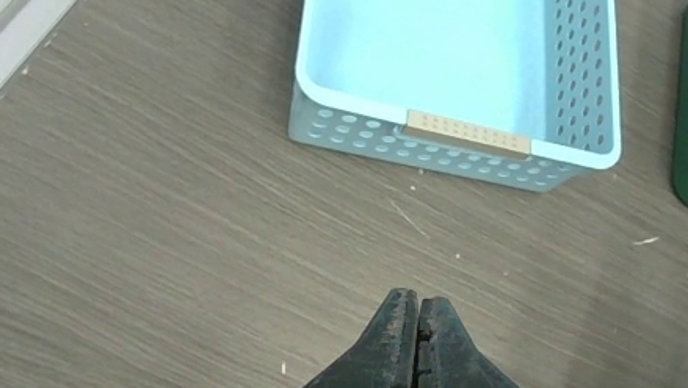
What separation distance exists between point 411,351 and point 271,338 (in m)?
0.311

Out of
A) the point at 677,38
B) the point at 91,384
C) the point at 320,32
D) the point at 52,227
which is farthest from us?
the point at 677,38

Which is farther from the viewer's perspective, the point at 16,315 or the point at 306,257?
the point at 306,257

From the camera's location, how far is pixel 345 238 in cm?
43.9

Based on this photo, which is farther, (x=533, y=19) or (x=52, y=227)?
(x=533, y=19)

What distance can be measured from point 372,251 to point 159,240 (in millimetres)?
130

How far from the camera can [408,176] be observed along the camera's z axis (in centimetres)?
46.6

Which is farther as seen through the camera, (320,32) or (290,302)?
(320,32)

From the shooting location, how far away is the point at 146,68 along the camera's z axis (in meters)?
0.451

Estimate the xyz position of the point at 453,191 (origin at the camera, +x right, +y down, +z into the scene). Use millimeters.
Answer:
(78, -1, 469)

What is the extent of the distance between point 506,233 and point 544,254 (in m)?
0.032

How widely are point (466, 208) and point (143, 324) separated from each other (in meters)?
0.220

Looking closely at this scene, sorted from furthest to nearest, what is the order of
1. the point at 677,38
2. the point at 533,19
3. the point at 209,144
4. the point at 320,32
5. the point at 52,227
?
the point at 677,38 → the point at 533,19 → the point at 320,32 → the point at 209,144 → the point at 52,227

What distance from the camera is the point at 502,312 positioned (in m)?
0.445

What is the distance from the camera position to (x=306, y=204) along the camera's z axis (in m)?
0.442

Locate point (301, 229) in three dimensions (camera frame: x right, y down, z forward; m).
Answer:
(-0.025, 0.023, 0.435)

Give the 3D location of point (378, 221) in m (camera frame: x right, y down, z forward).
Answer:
(0.024, 0.019, 0.449)

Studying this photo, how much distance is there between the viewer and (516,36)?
0.530 m

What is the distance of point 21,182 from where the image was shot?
0.408 m

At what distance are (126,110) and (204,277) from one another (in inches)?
4.58

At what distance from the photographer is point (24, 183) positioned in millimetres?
408

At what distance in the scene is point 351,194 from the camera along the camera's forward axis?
451 mm

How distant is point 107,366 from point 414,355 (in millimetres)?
317
